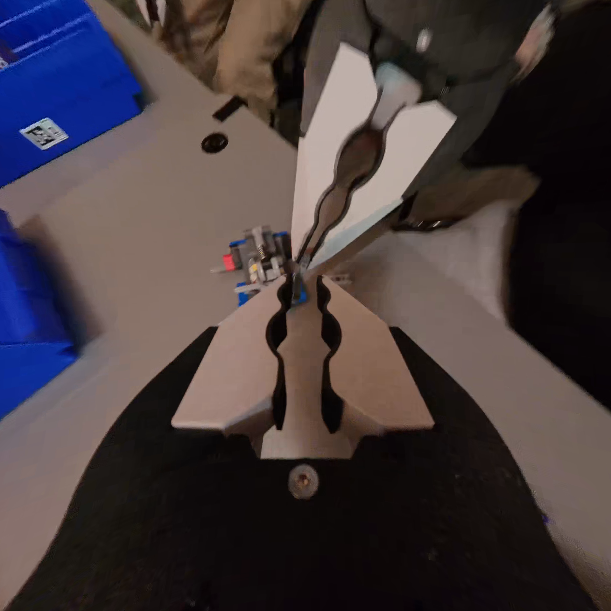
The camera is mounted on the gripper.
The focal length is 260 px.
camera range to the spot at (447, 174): 109.7 cm
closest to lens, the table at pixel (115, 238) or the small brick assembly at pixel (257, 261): the small brick assembly
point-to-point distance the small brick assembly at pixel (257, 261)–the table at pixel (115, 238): 19.6 cm
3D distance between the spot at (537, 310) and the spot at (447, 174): 112.3 cm
